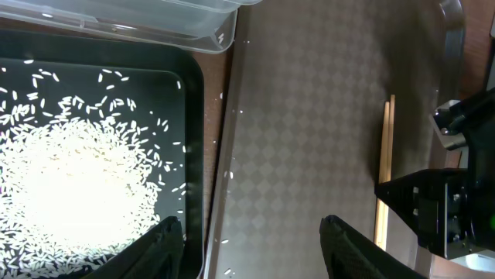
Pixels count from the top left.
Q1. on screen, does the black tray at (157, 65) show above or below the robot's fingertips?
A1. above

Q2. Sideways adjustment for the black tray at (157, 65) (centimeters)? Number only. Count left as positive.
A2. 8

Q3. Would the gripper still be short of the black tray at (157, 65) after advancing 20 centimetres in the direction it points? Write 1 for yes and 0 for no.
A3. 0

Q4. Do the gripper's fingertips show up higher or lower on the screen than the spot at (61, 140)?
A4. lower

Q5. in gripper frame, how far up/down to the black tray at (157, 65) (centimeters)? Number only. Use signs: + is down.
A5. -4

